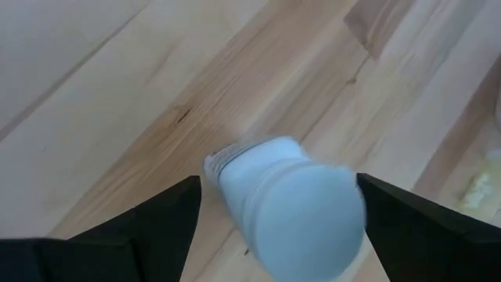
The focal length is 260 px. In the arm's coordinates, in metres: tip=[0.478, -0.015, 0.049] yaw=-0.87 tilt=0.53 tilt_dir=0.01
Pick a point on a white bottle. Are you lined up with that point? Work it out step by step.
White bottle: pixel (294, 200)
Spot straight below the gripper: (278, 186)
Gap right in the image: about -0.011 m (as if seen from straight overhead; perspective puts the point's pixel right of the landing spot)
Gap up in the image: about 0.000 m
Image right, in the arm's axes = (cos(yaw), sin(yaw)) = (cos(-0.87), sin(-0.87)) = (0.645, -0.764)
Image up, in the arm's axes = (-sin(yaw), cos(yaw)) = (0.764, 0.645)
Move = gap right * image right + gap up * image up = -0.011 * (0.645, -0.764) + 0.000 * (0.764, 0.645) = (-0.007, 0.008) m
Target = tip + move = (0.478, -0.015) + (-0.007, 0.008) = (0.471, -0.007) m
Length of the move = sqrt((-0.007)^2 + 0.008^2) = 0.011 m
Lined up (within 0.02 m)? 0.011 < 0.02, so yes
